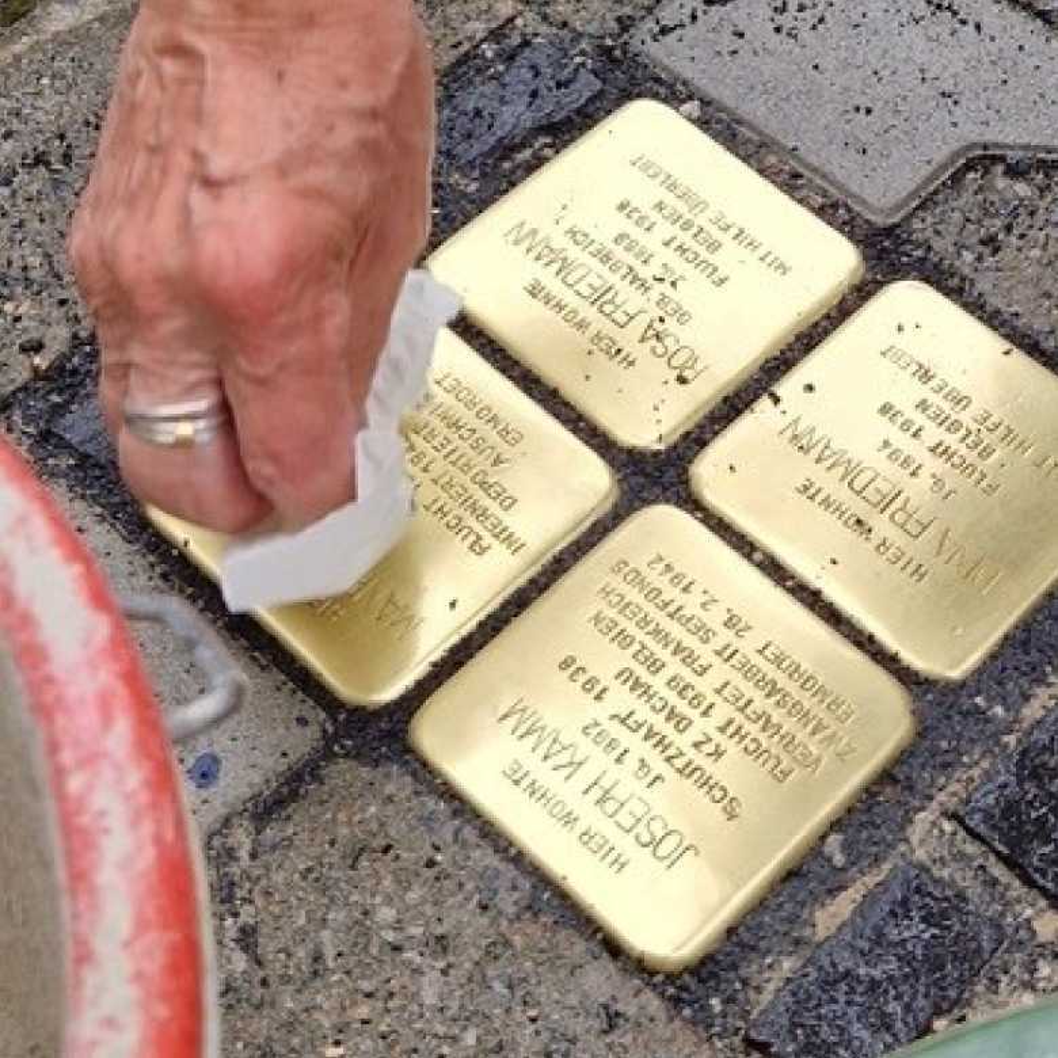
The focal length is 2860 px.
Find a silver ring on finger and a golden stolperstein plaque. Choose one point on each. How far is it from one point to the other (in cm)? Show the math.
Silver ring on finger: at (178, 422), depth ≈ 60.4 cm
Golden stolperstein plaque: at (663, 735), depth ≈ 68.2 cm
Difference across the image ≈ 12.8 cm
Depth difference = 68.2 - 60.4 = 7.8 cm
Total distance = √(difference across the image² + depth difference²) = √(12.8² + 7.8²) = 15.0 cm
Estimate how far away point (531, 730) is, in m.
0.683
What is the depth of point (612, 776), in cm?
67.6
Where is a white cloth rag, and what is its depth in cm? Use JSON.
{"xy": [376, 476], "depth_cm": 66.2}
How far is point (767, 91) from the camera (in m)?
0.787
